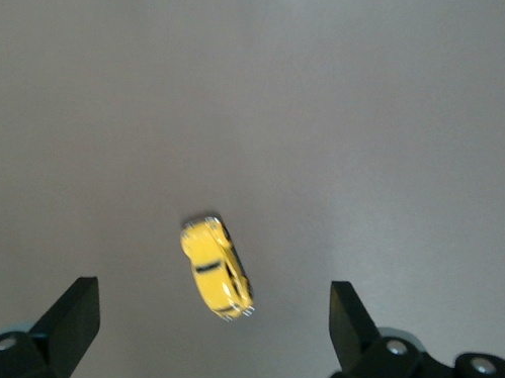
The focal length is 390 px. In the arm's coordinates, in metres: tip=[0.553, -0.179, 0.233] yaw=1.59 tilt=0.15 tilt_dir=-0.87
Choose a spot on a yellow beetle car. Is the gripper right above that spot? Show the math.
Yellow beetle car: pixel (220, 276)
Where the gripper would land: (257, 171)
Error right in the picture ≈ -0.036 m
Error up in the picture ≈ -0.099 m
Picture right, in the arm's axes = (cos(yaw), sin(yaw)) = (cos(1.59), sin(1.59)) = (-0.019, 1.000)
Picture up, in the arm's axes = (-sin(yaw), cos(yaw)) = (-1.000, -0.019)
Move = error right × picture right + error up × picture up = -0.036 × (-0.019, 1.000) + (-0.099) × (-1.000, -0.019) = (0.100, -0.034) m
New position = tip + move = (0.553, -0.179) + (0.100, -0.034) = (0.653, -0.213) m
Length of the move = √(0.100² + (-0.034)²) = 0.106 m
Lined up (within 0.02 m)? 0.106 ≥ 0.02, so no
